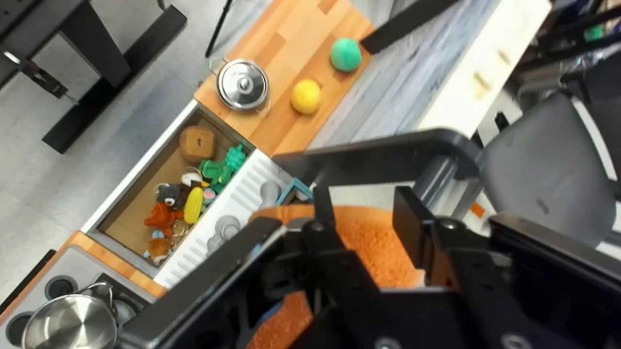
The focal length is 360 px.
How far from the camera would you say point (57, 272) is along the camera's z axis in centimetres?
60.6

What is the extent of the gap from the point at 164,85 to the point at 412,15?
88.4cm

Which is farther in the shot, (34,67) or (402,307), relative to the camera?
(34,67)

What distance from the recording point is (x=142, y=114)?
1176 millimetres

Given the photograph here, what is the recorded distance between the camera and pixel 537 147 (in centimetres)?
110.8

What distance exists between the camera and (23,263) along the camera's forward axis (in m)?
1.05

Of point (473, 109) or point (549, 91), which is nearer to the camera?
point (473, 109)

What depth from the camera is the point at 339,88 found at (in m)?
0.77

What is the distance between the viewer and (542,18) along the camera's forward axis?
0.34 metres

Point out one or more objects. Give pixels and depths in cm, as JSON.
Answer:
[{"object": "wooden counter", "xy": [290, 39], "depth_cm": 74.7}, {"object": "larger steel pot", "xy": [73, 320], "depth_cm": 57.2}, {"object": "grey chair", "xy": [543, 165], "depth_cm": 111.7}, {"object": "lidded steel pot", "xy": [242, 84], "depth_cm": 68.8}, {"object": "orange plush", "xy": [160, 215], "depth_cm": 71.3}, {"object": "orange towel", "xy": [374, 242], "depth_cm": 25.1}]

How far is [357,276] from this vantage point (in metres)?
0.09

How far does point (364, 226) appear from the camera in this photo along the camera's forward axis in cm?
25.5

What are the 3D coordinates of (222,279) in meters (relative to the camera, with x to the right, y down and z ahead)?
(-0.023, 0.028, 0.095)

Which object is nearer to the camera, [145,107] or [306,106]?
[306,106]

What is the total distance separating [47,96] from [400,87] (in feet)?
3.66

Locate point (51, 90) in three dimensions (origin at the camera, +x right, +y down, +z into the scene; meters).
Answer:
(-0.407, -0.133, 0.562)

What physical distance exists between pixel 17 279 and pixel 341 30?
1.15 meters

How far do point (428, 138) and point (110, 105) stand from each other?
3.793 ft
